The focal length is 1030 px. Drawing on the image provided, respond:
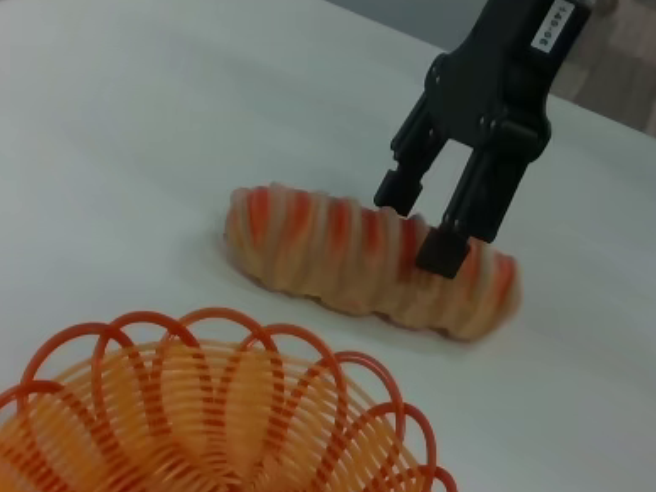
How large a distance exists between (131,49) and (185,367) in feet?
1.17

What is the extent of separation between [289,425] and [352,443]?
22 mm

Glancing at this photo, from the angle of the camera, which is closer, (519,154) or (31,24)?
(519,154)

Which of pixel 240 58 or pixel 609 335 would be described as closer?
pixel 609 335

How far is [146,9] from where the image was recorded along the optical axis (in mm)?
715

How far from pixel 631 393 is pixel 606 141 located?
0.33 metres

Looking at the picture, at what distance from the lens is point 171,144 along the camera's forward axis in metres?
0.55

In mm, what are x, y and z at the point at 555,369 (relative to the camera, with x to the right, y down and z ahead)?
(104, 57, 481)

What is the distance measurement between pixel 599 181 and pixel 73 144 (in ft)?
1.17

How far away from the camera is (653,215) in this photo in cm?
67.9

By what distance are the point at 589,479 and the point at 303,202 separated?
0.543 ft

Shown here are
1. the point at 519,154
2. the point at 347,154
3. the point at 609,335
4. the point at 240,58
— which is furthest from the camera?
the point at 240,58

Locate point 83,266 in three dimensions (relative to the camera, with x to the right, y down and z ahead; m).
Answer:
(-0.103, 0.008, 0.430)

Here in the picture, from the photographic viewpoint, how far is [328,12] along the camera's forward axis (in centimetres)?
83.5

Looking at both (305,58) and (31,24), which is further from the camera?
(305,58)

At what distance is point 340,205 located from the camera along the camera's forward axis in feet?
1.53

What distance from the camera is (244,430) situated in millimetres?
343

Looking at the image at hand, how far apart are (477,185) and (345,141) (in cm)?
21.1

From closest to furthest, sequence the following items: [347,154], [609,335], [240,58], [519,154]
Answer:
[519,154], [609,335], [347,154], [240,58]

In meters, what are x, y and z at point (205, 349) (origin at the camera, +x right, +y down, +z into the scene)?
(-0.041, 0.035, 0.342)

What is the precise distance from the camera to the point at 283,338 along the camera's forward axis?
0.43 meters

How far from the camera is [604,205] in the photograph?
668 mm

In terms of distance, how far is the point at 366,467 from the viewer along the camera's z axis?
0.34m
